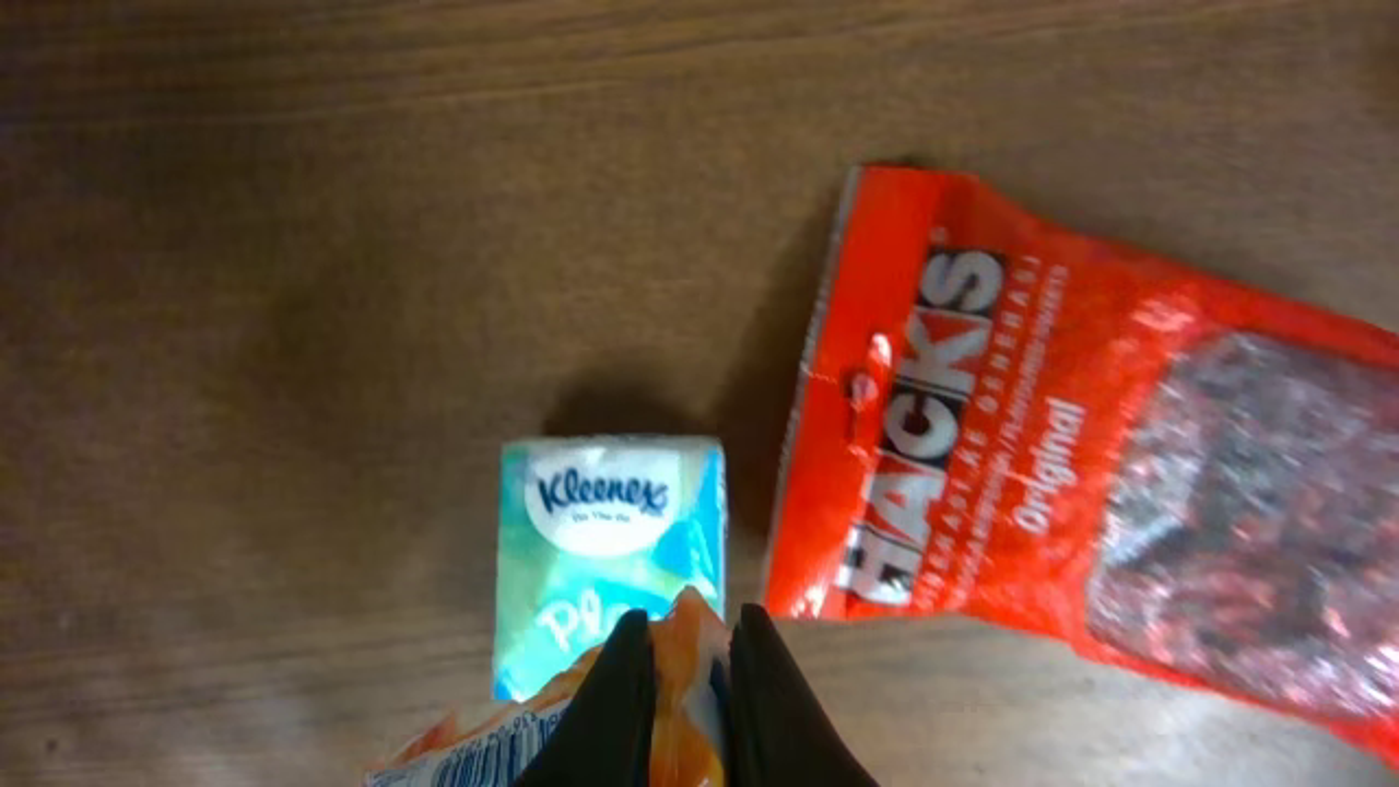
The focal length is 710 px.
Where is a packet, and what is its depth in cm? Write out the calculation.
Position in the image: (1089, 468)
Endpoints: (1079, 650), (1173, 263)
Apparent size = sqrt((1173 - 1079)^2 + (650 - 263)^2) = 398 px
Physical size: about 9.3 cm
Depth = focal length * physical size / apparent size = 710 * 9.3 / 398 = 16.6 cm
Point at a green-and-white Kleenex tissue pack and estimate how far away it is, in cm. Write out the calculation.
Position in the image: (615, 512)
Endpoints: (499, 565), (722, 571)
Apparent size = sqrt((722 - 499)^2 + (571 - 565)^2) = 223 px
Physical size: about 5.5 cm
Depth = focal length * physical size / apparent size = 710 * 5.5 / 223 = 17.5 cm
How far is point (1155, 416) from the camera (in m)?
0.16
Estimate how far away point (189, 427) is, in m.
0.20
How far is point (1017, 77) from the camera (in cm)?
18.1
